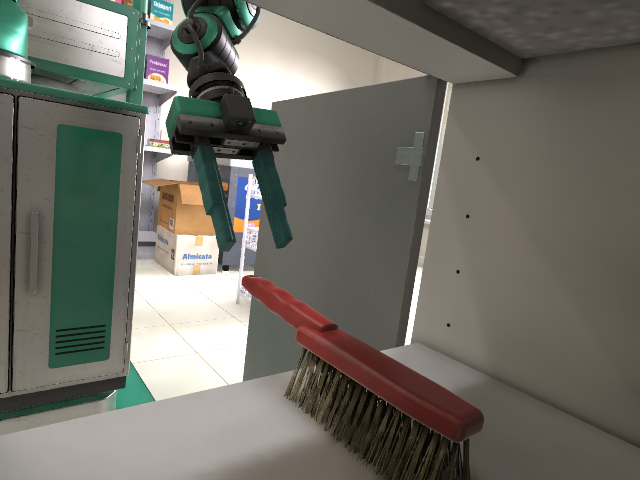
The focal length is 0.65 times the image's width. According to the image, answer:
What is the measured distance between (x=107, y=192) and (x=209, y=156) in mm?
396

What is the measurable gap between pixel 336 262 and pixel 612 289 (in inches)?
14.93

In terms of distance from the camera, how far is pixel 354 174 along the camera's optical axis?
0.638m

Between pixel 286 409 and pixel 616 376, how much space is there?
0.927 feet

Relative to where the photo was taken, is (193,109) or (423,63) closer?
(423,63)

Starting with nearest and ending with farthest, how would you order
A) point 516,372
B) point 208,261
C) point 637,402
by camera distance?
point 637,402, point 516,372, point 208,261

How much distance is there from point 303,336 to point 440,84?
0.350 m

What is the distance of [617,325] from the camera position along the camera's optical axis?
36.4 cm

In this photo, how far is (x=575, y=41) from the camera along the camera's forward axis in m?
0.370

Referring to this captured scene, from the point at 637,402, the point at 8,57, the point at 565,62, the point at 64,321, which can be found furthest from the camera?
the point at 64,321

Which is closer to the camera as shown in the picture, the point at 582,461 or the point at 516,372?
the point at 582,461

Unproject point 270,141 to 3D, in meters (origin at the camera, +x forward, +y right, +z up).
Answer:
(0.514, -0.060, 0.119)

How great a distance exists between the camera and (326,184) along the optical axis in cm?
70.0

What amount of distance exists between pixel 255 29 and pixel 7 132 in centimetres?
320.1

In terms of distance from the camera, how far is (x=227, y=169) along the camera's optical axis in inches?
106.06

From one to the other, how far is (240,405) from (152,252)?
9.039ft

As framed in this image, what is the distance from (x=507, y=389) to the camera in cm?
42.8

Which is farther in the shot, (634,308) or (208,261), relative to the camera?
(208,261)

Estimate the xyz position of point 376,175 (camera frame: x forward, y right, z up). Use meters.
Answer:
(0.596, 0.079, 0.091)

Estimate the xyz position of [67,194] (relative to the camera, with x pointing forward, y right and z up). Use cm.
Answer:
(72.4, -43.0, 7.8)

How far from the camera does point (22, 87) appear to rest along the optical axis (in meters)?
0.659

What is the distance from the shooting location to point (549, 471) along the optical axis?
30.4cm

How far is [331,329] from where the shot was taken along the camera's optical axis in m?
0.354
